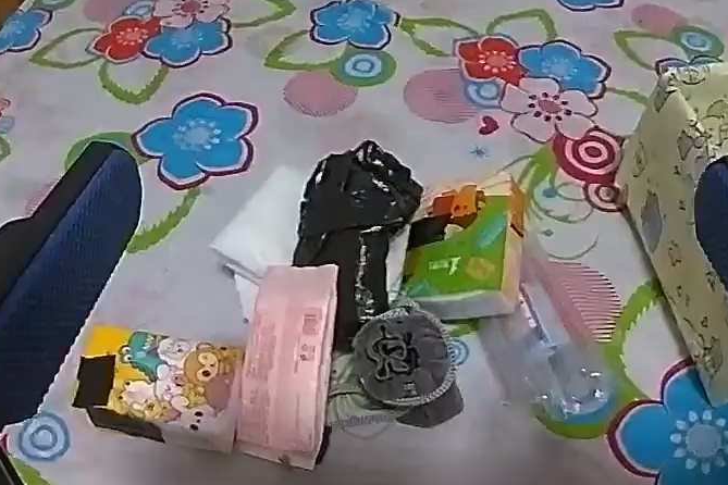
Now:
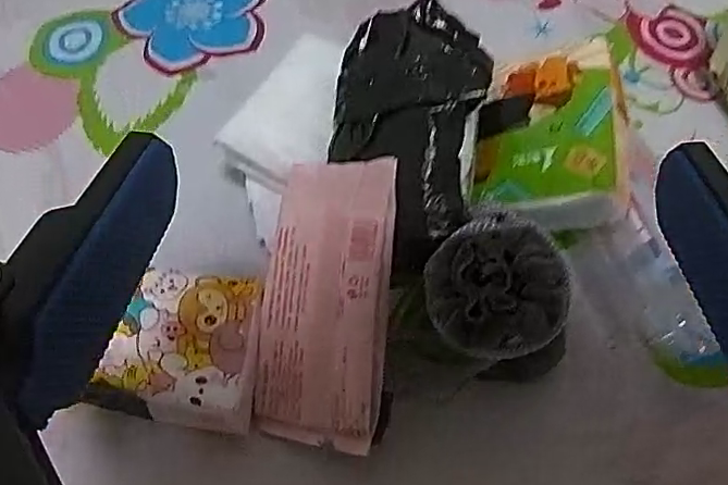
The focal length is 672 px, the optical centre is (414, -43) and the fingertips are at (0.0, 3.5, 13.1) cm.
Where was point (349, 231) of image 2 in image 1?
[303, 314]
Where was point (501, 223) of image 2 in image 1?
[408, 312]
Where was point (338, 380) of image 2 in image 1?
[293, 417]
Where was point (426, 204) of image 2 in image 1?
[357, 298]
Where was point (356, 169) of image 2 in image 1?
[310, 271]
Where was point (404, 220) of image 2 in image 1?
[343, 308]
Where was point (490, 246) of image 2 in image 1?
[394, 328]
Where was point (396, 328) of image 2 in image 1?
[339, 384]
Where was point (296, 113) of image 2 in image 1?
[271, 228]
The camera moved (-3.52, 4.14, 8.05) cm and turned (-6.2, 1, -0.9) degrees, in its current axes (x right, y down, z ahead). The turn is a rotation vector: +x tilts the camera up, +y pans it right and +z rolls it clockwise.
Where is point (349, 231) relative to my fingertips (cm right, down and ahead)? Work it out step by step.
Same point in image 1: (303, 314)
Lens distortion: too large to triangulate
Estimated depth ≈ 19.3 cm
Right of the camera ≈ -2.0 cm
Down from the camera ≈ 8.4 cm
Offset = (right, down, depth) − fingertips = (-2.0, 8.4, 19.3) − (0.0, 3.5, 13.1) = (-2.0, 4.9, 6.2) cm
Between the fingers? no
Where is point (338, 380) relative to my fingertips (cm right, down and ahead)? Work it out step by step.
Same point in image 1: (293, 417)
Lens distortion: too large to triangulate
Estimated depth ≈ 16.6 cm
Right of the camera ≈ -2.2 cm
Down from the camera ≈ 12.3 cm
Offset = (right, down, depth) − fingertips = (-2.2, 12.3, 16.6) − (0.0, 3.5, 13.1) = (-2.2, 8.8, 3.5) cm
Between the fingers? no
